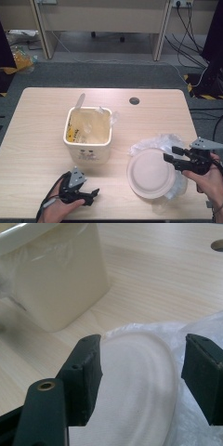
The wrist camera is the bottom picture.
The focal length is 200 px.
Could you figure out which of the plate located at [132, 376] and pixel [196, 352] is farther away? the plate located at [132, 376]
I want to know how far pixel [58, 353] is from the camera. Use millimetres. 287 millimetres
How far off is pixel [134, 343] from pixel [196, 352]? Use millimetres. 180 millimetres
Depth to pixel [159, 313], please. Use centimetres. 29.1 centimetres
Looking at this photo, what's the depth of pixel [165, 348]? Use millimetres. 246 millimetres
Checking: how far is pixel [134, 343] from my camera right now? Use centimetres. 26.6 centimetres
